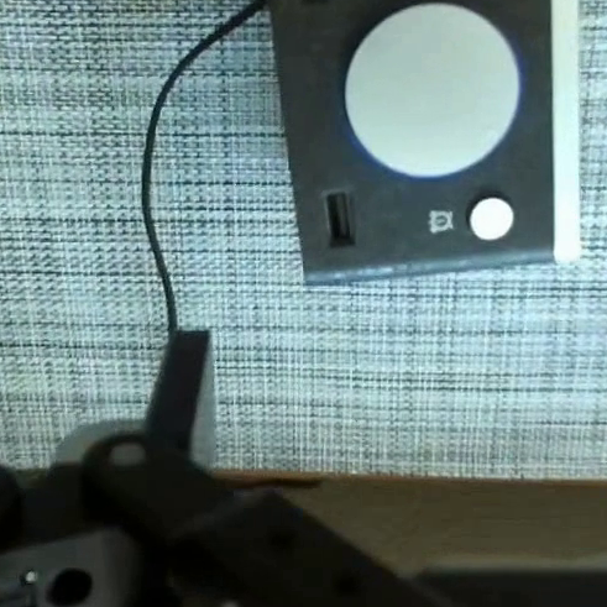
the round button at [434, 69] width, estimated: 4 centimeters
